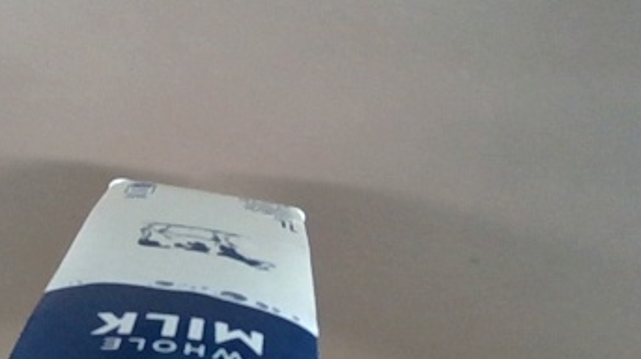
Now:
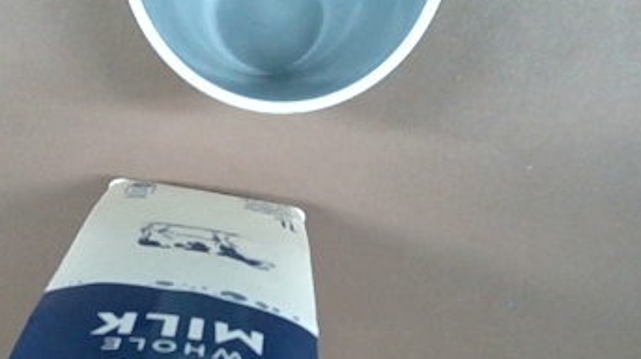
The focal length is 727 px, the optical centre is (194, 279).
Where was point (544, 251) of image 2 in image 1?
[493, 23]
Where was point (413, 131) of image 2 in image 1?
out of view
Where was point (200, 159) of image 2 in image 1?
out of view
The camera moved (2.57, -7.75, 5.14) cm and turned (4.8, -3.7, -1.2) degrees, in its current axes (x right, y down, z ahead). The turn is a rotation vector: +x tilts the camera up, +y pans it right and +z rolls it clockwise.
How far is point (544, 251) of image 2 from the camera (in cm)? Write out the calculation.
Same point in image 1: (493, 23)
Lens distortion: small
With the camera's turn undone = (493, 23) rotated by (-4.8, 3.7, 1.2) degrees = (546, 90)
Parallax in y = 90 − 251 = -161 px
Pixels from centre = 90 − 279 = -189 px
Depth = (focal length × move down − pixels from centre × move ahead) / parallax = (727 × (-7.75) − (-189) × 5.14) / (-161) = (-5634.25 − (-971.46)) / (-161) = -4662.79 / (-161) = 29.0 cm
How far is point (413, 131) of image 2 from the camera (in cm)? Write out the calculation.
Same point in image 1: out of view, so can't triangulate
Estimated depth ≈ 27.7 cm
